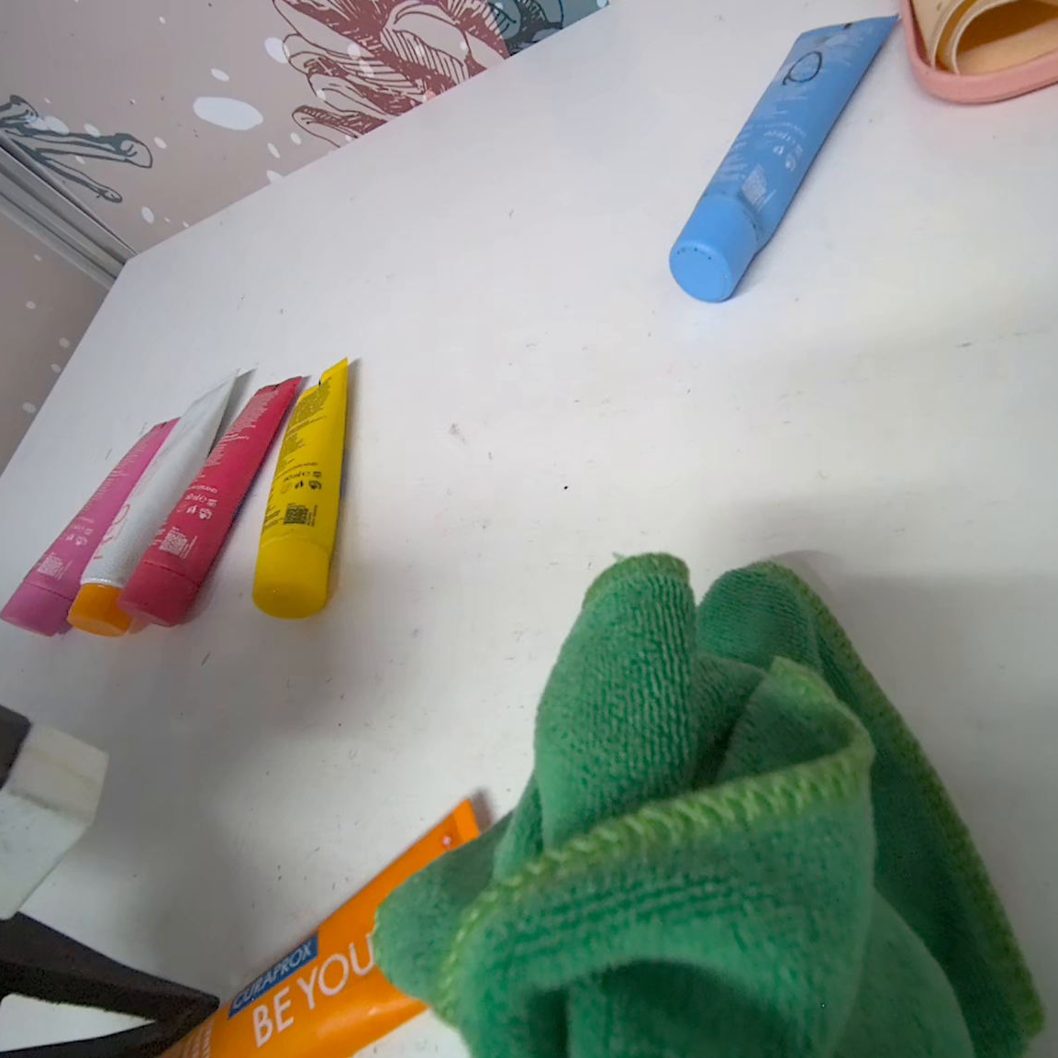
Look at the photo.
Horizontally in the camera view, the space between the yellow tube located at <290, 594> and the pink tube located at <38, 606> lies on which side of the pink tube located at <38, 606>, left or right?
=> right
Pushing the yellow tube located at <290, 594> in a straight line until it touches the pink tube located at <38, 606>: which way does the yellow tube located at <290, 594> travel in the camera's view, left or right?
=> left
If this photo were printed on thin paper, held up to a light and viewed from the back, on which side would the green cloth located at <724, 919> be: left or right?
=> left
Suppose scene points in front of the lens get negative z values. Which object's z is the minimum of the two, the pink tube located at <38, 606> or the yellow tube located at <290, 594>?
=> the pink tube
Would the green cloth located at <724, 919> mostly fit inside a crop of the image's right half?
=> yes
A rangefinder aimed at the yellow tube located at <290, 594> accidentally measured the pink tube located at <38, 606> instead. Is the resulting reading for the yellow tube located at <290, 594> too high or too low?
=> too high
